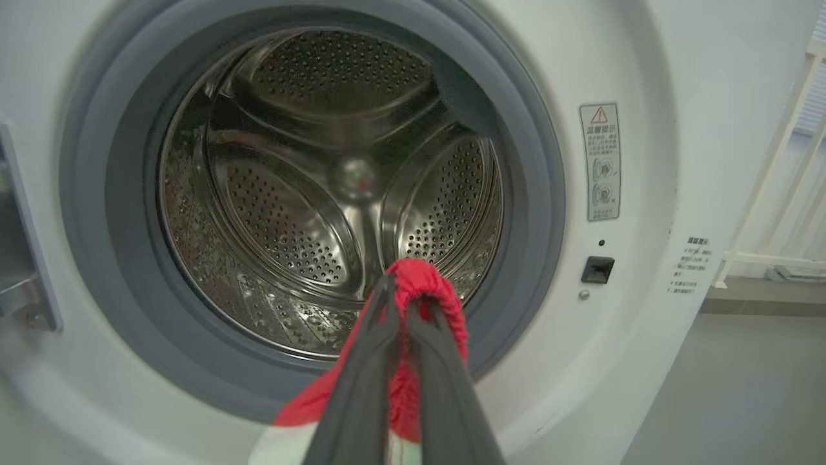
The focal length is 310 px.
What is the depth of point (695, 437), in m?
0.60
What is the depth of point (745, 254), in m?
1.13
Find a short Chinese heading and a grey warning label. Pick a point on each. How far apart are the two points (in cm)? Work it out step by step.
Short Chinese heading: pixel (600, 130), depth ≈ 19.7 cm
Grey warning label: pixel (600, 161), depth ≈ 20.4 cm
Gap across the image ≈ 1.8 cm
Depth gap = 20.4 - 19.7 = 0.7 cm
Total distance = √(gap across the image² + depth gap²) = √(1.8² + 0.7²) = 1.9 cm
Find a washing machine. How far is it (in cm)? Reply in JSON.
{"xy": [646, 64], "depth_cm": 17.8}
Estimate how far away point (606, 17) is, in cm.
17.1
